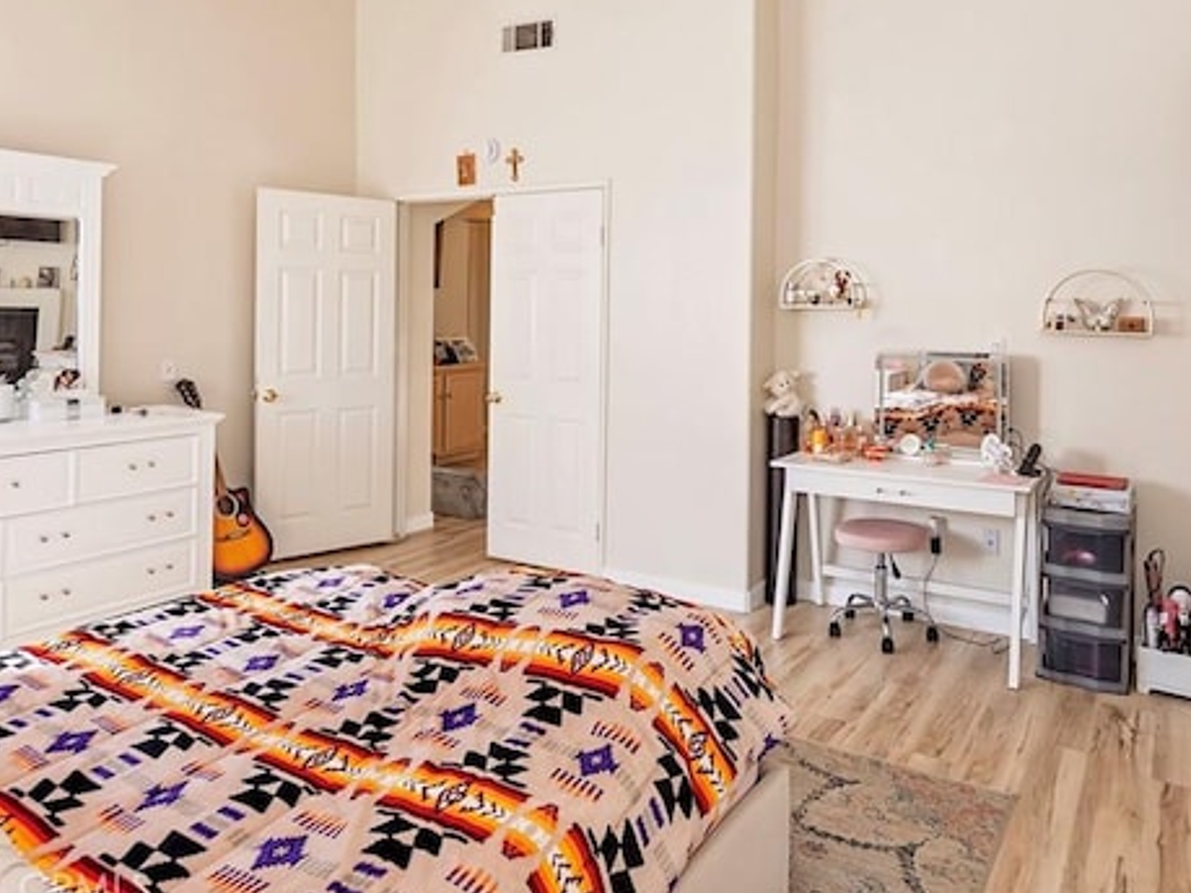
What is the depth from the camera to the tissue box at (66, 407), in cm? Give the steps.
Edge pixels: (25, 408), (106, 405)
True span across the line of sight ≈ 34.8 cm
Apparent span = √((106 − 25)² + (408 − 405)²) = 81 px
Focal length ≈ 930 px
Depth = focal length × true span / apparent span = 930 × 34.8 / 81 = 399.6 cm
